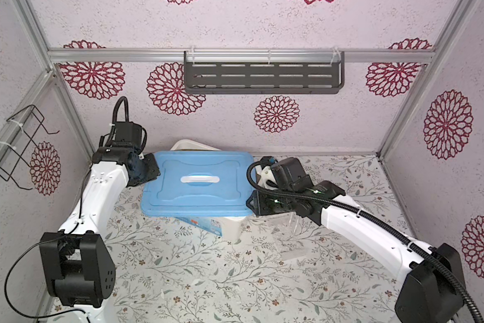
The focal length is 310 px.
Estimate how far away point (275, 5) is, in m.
0.856
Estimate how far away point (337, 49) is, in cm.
93.8
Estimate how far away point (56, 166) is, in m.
1.043
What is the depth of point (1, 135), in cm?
76.7
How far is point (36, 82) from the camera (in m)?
0.918
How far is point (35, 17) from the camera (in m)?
0.865
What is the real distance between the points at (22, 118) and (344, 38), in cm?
94.1
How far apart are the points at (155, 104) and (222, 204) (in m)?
0.483
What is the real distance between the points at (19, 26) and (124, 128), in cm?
48.4
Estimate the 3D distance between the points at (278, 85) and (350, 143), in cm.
48.0
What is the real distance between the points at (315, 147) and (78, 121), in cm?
93.1
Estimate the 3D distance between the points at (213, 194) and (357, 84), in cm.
63.6
